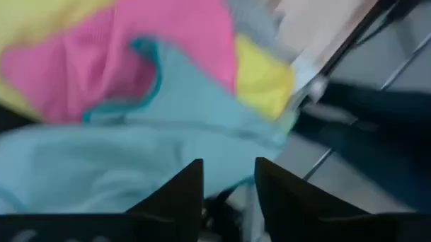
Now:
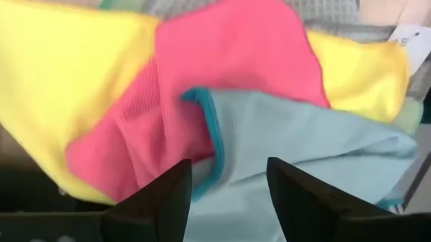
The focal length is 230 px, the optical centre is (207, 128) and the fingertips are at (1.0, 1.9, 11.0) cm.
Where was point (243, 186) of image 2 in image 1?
[152, 129]
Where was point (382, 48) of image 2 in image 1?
[282, 70]
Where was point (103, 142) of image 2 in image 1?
[45, 58]
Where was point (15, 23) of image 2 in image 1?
out of view
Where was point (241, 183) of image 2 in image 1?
[149, 125]
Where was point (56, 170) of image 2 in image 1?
out of view
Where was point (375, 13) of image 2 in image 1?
[287, 41]
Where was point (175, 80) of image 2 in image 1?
[126, 27]
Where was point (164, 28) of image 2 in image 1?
out of view
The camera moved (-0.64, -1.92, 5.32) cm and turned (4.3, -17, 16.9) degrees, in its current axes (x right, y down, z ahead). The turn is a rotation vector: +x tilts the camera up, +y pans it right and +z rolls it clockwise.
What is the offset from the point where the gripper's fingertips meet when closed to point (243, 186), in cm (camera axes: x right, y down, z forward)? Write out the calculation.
In image 1: (152, 129)
Lens distortion: small
Without the rotation = (152, 129) rotated by (-4.3, 17, -16.9) degrees = (225, 152)
Parallax in y = 152 - 186 = -34 px
Pixels from centre = 152 - 128 = 24 px
Depth = (focal length × move down - pixels from centre × move ahead) / parallax = (230 × (-1.92) - 24 × 5.32) / (-34) = (-441.6 - 127.68) / (-34) = -569.28 / (-34) = 16.7 cm
Right of the camera = (x - centre x) × depth / focal length = (243 - 207) × 16.7 / 230 = 2.6 cm
Down from the camera = (y - centre y) × depth / focal length = (186 - 128) × 16.7 / 230 = 4.2 cm
From the fingertips = (right, down, depth) - fingertips = (2.6, 4.2, 16.7) - (1.0, 1.9, 11.0) = (1.6, 2.3, 5.7) cm
Is that point where the fingertips would close? no
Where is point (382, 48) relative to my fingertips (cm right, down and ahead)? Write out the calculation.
In image 1: (282, 70)
Lens distortion: small, but the parallax is too slight for a reliable depth
Depth by eye ≈ 21.3 cm
Right of the camera ≈ 16.5 cm
Down from the camera ≈ -7.5 cm
From the fingertips = (right, down, depth) - fingertips = (16.5, -7.5, 21.3) - (1.0, 1.9, 11.0) = (15.5, -9.4, 10.3) cm
Is that point where the fingertips would close? no
